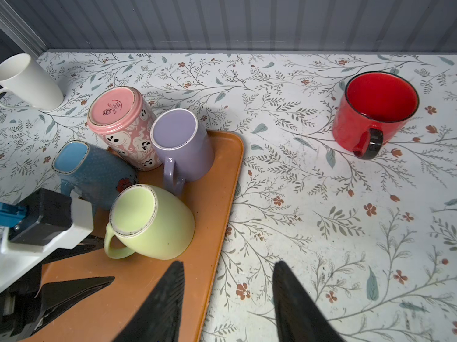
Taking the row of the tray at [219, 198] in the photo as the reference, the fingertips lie below it.
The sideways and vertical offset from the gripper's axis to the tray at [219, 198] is 1.3 centimetres to the left and 12.0 centimetres down.
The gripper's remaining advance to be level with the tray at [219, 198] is 20.4 centimetres.
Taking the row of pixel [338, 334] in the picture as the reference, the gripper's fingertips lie above it.
